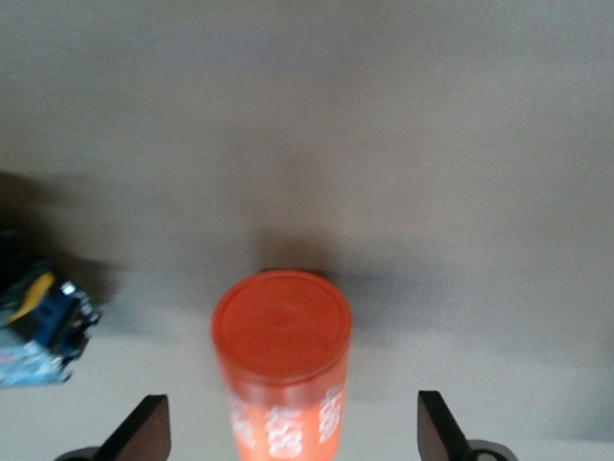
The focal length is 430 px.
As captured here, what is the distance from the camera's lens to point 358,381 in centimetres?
19.7

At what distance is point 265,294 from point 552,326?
114 millimetres

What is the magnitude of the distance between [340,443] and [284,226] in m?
0.156

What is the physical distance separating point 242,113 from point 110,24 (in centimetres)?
3.7

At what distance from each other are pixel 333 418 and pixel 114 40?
0.442 ft

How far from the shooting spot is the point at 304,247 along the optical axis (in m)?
0.148

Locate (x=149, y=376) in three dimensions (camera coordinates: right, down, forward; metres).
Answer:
(-0.075, 0.069, 0.204)

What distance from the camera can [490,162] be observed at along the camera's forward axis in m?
0.122

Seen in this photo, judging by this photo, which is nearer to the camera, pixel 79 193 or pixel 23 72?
pixel 23 72

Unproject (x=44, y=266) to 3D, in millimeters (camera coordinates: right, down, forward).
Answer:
(-93, 13, 155)

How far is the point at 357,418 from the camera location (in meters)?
0.219

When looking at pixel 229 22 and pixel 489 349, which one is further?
pixel 489 349

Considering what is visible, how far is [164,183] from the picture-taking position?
13.5 cm

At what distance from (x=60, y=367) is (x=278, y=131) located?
4.72 inches

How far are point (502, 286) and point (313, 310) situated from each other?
2.78 inches

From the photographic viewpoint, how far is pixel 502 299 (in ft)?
0.516

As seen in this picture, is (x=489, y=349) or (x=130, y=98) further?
(x=489, y=349)

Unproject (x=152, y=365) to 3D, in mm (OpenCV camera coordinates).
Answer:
(-71, 62, 199)

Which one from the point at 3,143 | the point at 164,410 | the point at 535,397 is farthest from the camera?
the point at 535,397

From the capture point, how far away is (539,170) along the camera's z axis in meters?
0.123

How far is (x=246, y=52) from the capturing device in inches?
4.26

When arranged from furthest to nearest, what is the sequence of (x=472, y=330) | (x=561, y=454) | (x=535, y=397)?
(x=561, y=454) → (x=535, y=397) → (x=472, y=330)

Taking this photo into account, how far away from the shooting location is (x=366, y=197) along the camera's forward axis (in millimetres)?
133
